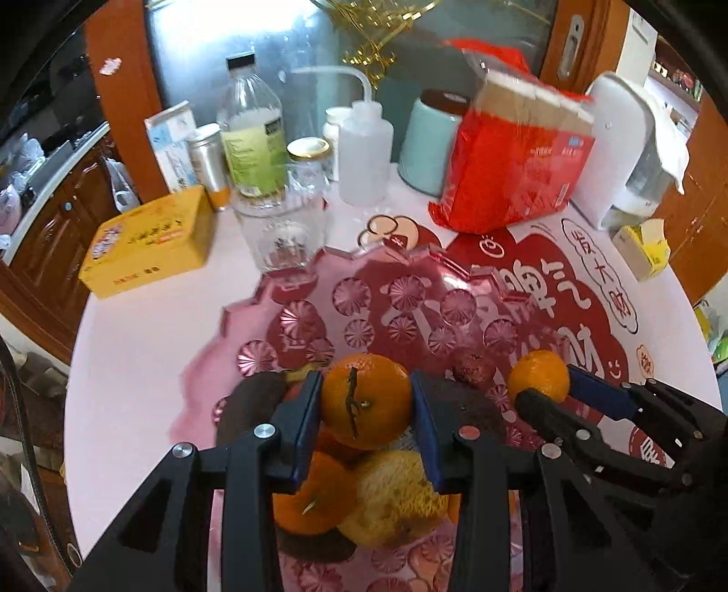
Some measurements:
The camera is separated from the mandarin at (364, 392) by 96 mm.
The Euclidean distance from the spot at (433, 240) to the squeeze bottle at (364, 150) measures 129 mm.
Between the yellow fruit at (395, 496) and the spot at (359, 68), the more distant from the lens is the spot at (359, 68).
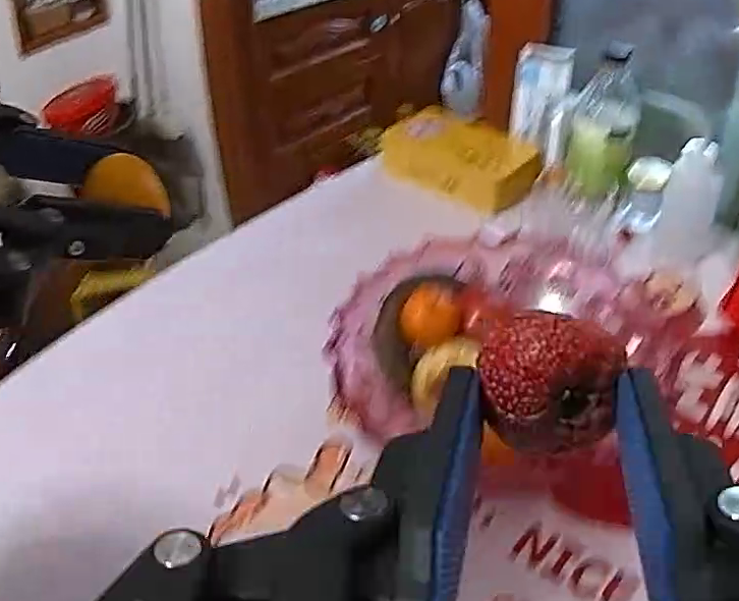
The camera is separated from the red bumpy fruit at (550, 384) by 113 mm.
The Euclidean distance from the red bumpy fruit at (550, 384) to the spot at (561, 95) measures 663 mm.
Between the spot at (207, 533) and the spot at (231, 76), the more distant from the lens is the spot at (231, 76).
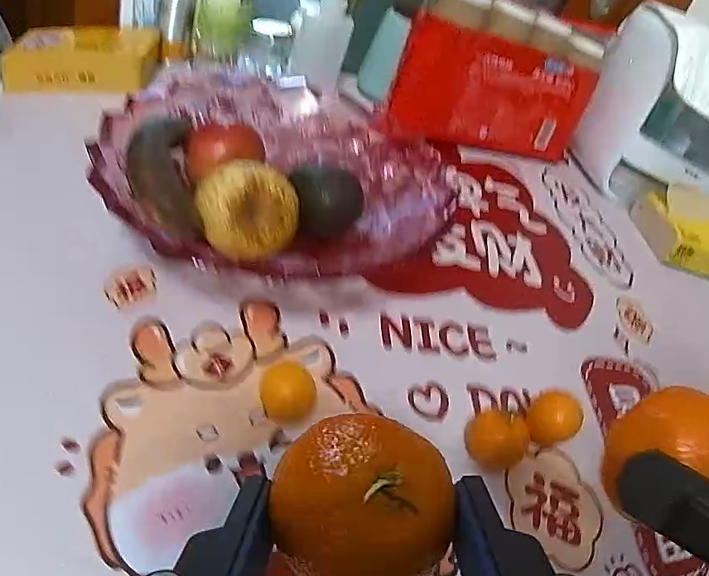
The camera is separated from the spot at (571, 333) by 422 mm.
The Euclidean distance from the stemmed orange at (364, 509) to the spot at (674, 112) measures 678 mm.
Between the stemmed orange at (364, 509) and the spot at (171, 290), the more distant from the lens is the spot at (171, 290).
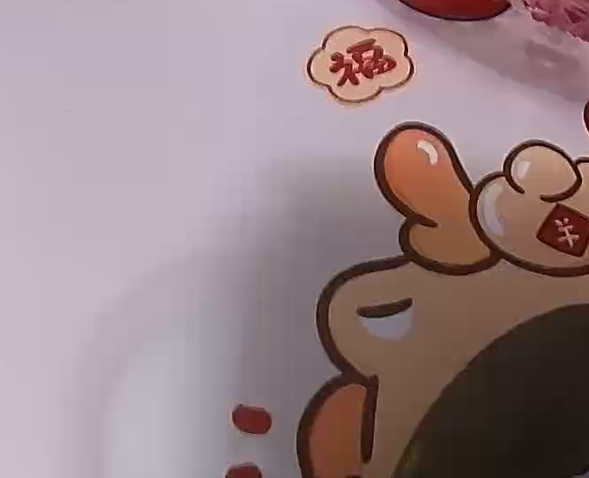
The camera is separated from the counter at (60, 205) by 163 mm.
The Euclidean distance from the counter at (60, 205) to the spot at (14, 91) measures 71 mm.
Between the spot at (297, 354) and the spot at (134, 163), the more distant from the lens is the spot at (134, 163).
